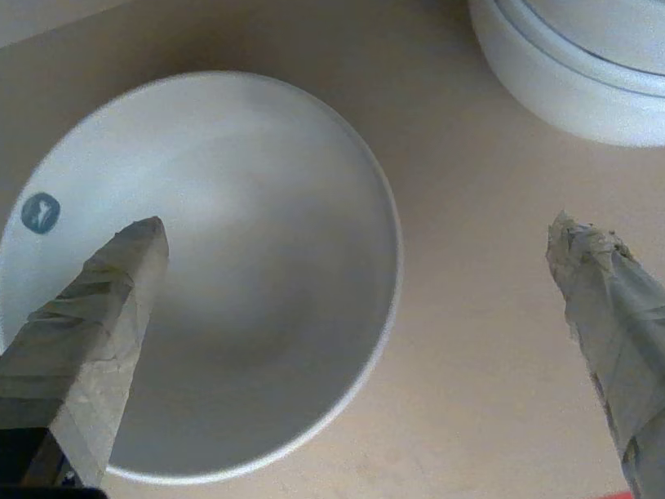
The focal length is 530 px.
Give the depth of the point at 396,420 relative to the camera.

18.8cm

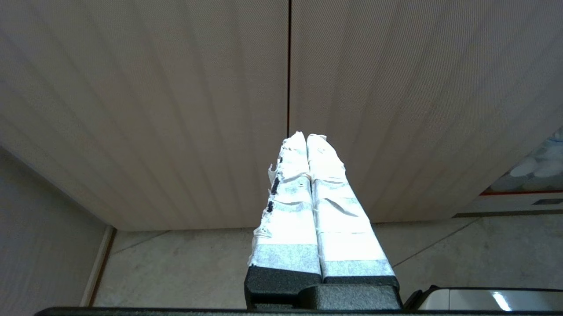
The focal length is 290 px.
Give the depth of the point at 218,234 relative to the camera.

77.2cm

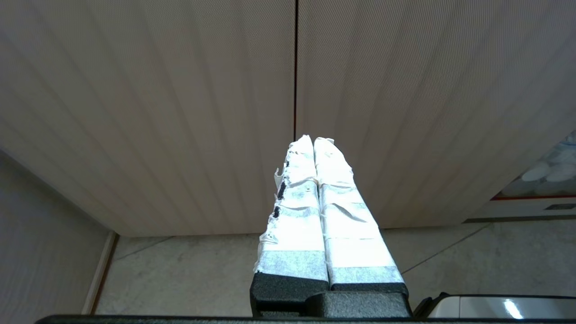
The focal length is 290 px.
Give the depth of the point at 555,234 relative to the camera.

77.6cm

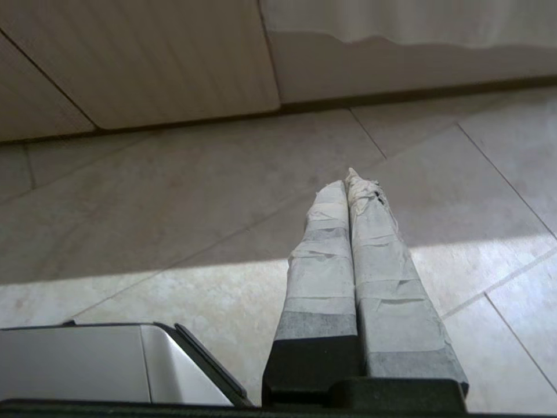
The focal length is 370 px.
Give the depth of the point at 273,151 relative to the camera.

86.5cm

